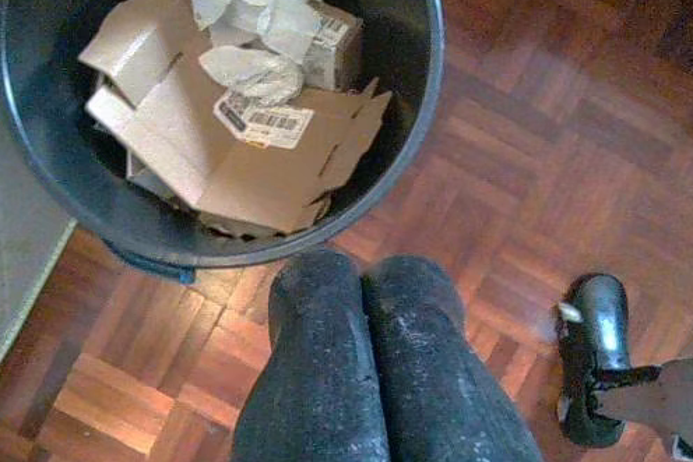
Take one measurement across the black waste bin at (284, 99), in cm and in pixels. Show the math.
Physical span ≈ 29.2 cm
Opposite edges: (2, 99), (438, 99)
Apparent span = 438 - 2 = 436 px
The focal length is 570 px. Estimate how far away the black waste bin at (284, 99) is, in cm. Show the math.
Depth = focal length * physical span / apparent span = 570 * 29.2 / 436 = 38.2 cm
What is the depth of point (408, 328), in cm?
7.3
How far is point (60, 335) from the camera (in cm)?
65.4
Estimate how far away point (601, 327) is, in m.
0.64
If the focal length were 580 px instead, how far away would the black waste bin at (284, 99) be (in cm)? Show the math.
Depth = focal length * physical span / apparent span = 580 * 29.2 / 436 = 38.8 cm
